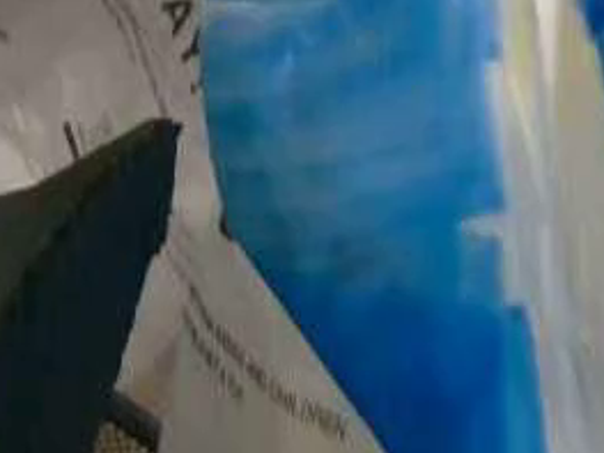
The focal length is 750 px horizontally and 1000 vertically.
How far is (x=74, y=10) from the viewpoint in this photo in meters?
0.334

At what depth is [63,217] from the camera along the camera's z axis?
9.3 centimetres

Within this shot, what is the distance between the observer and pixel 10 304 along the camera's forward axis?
0.082 metres

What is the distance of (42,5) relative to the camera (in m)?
0.338

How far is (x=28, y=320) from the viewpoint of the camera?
0.281ft

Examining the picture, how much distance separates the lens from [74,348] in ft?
0.317
